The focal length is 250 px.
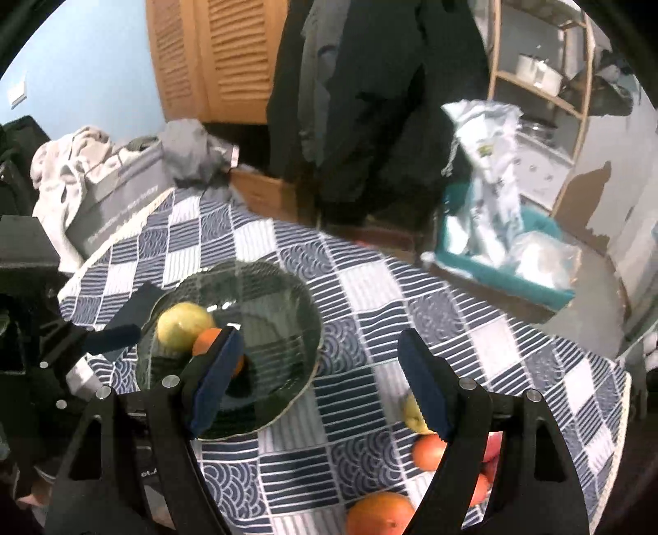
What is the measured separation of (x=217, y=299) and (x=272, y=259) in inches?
4.18

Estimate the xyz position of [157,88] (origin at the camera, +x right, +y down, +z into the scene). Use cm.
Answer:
(-74.8, -82.5, 78.2)

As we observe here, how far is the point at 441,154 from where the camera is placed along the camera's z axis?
0.448 metres

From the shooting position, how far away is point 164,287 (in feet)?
1.266

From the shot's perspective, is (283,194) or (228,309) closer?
(228,309)

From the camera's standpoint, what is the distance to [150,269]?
408 millimetres

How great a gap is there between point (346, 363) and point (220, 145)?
94.1 centimetres

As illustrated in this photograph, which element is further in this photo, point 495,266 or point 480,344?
point 495,266

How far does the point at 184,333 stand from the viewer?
0.890 ft

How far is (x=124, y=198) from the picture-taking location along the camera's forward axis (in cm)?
46.7

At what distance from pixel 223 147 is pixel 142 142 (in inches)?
14.50

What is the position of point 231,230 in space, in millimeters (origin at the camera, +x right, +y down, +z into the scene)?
(-159, -66, 444)

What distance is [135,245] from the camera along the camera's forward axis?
1.407 ft

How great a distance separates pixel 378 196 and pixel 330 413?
54.6 cm

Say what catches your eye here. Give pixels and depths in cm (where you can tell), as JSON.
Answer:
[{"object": "yellow-green pear", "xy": [180, 324], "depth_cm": 27.4}, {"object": "orange", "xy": [380, 514]}, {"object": "dark glass plate", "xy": [287, 304]}]

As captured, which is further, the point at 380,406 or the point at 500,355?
the point at 500,355

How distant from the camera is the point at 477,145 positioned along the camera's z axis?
13.96 inches

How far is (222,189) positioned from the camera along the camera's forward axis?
905 millimetres
